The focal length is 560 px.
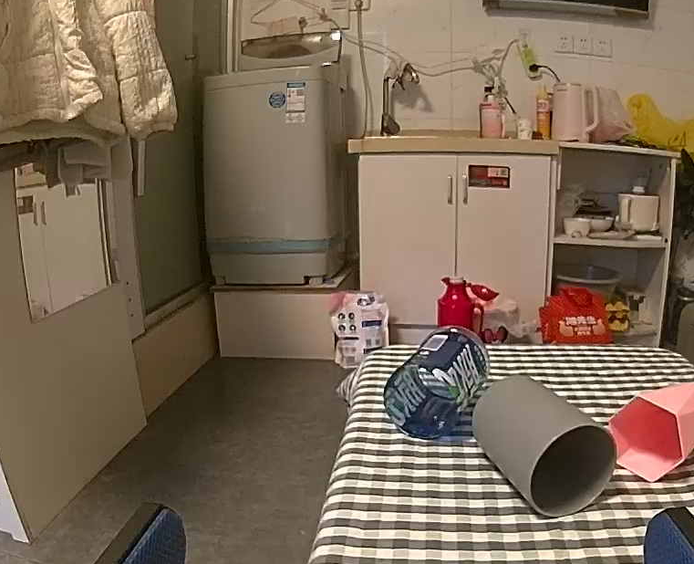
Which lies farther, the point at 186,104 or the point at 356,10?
the point at 356,10

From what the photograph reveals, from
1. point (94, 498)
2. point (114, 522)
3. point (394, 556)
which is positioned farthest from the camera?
point (94, 498)

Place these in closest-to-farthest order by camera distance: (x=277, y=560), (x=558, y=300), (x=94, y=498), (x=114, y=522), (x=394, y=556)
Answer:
(x=394, y=556) → (x=277, y=560) → (x=114, y=522) → (x=94, y=498) → (x=558, y=300)

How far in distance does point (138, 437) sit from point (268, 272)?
2.612 feet

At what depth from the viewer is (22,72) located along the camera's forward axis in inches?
32.66

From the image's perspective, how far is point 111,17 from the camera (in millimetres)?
1026

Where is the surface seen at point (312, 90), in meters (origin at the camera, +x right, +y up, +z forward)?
(-0.130, 0.665, 1.877)

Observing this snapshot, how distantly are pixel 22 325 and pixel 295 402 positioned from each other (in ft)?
2.950

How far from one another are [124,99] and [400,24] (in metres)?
1.534

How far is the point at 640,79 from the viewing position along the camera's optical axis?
82.22 inches

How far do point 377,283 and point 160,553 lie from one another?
6.600 feet

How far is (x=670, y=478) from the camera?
36.1 centimetres

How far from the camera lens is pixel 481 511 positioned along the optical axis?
1.161ft

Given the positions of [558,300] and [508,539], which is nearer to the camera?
[508,539]

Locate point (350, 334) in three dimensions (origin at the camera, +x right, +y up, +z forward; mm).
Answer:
(12, -186, 1995)

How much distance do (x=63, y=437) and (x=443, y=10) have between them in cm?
213.2

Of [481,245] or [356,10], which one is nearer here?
[481,245]

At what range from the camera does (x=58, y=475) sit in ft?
3.820

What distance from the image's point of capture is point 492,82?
2.231 metres

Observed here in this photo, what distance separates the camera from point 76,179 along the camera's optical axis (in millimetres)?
1232

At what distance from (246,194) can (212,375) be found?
0.659 m

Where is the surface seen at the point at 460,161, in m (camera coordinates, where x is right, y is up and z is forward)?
(0.399, 0.435, 1.955)

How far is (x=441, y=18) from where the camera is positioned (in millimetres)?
2220
